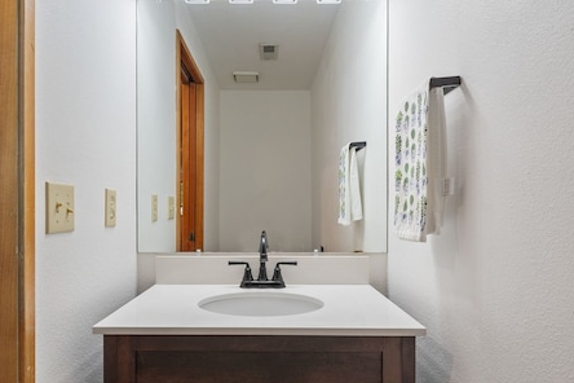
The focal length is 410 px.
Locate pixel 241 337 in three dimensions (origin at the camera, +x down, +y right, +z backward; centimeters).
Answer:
(37, -12, -102)

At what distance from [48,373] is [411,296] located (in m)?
1.09

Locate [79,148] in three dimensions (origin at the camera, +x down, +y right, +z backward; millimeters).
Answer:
(-120, -582, -1135)

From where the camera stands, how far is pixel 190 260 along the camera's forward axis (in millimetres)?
1612

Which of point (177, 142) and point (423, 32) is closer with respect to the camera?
point (423, 32)

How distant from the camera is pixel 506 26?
2.95ft

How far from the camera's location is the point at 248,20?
1717mm

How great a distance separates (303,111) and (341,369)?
1.03m

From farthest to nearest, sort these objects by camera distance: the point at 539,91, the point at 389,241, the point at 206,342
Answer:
the point at 389,241 → the point at 206,342 → the point at 539,91

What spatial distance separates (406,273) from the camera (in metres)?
1.45

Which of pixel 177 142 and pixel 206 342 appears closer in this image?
pixel 206 342

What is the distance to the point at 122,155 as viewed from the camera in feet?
4.91

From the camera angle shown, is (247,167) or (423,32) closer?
(423,32)

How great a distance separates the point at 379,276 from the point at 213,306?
0.67m

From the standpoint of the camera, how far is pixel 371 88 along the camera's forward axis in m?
1.70

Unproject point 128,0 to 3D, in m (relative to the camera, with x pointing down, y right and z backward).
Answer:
(-0.73, -0.61, -1.60)

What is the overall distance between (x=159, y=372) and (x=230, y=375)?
180 mm

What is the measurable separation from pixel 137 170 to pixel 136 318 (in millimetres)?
767

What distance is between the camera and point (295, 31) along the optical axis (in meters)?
1.73

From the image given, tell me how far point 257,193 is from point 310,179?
22 centimetres

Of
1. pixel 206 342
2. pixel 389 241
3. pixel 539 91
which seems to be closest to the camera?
pixel 539 91

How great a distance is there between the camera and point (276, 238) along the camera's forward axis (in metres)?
1.68

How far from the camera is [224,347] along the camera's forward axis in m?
1.01
